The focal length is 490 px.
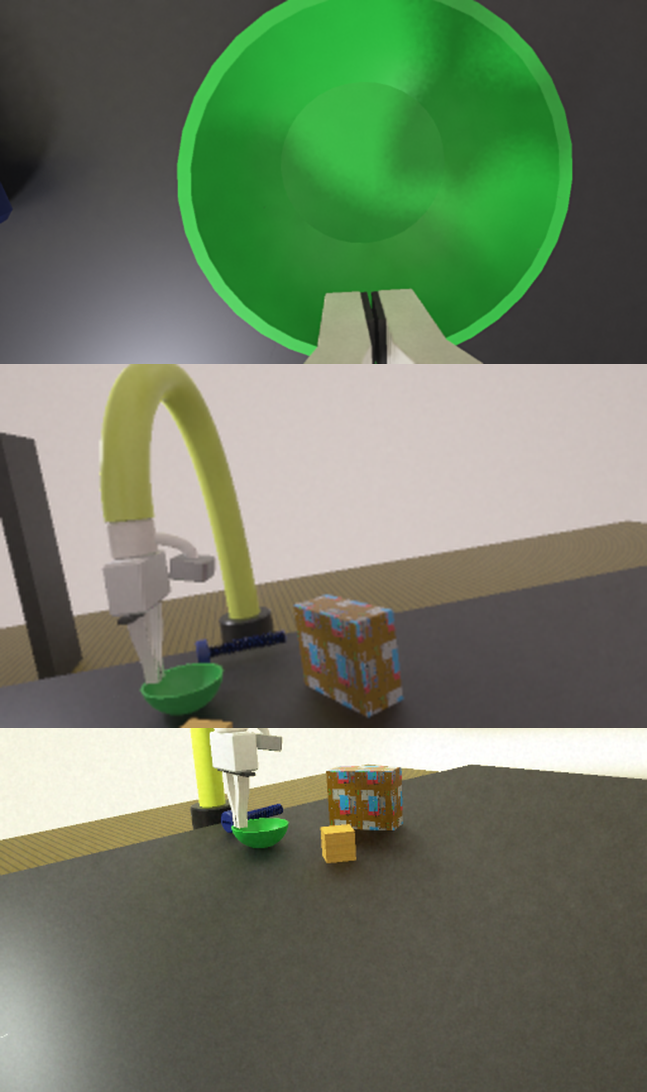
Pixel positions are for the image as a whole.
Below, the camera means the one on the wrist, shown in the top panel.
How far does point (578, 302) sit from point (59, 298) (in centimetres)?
16.3

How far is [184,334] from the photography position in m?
0.16

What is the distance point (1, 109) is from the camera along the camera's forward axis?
0.454ft

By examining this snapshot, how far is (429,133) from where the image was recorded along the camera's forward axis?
140 mm

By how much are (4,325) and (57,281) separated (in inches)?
0.90

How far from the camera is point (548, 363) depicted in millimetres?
162

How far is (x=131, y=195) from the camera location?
14.5 cm

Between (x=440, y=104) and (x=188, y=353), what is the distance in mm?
110

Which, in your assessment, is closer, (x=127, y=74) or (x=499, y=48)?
(x=499, y=48)

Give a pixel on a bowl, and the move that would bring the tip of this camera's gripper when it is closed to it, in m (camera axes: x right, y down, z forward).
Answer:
(374, 164), offset (0.004, -0.038, 0.024)

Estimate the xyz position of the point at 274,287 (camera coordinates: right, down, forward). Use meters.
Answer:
(-0.013, 0.028, 0.131)

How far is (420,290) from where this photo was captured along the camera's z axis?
0.448 ft

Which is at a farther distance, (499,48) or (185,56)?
(185,56)

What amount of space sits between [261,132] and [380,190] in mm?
39

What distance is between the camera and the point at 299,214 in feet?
0.47

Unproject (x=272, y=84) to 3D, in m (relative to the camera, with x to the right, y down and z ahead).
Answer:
(-0.013, -0.025, 0.127)

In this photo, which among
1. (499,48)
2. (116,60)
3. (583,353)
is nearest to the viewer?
(499,48)

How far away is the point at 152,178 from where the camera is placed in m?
0.14
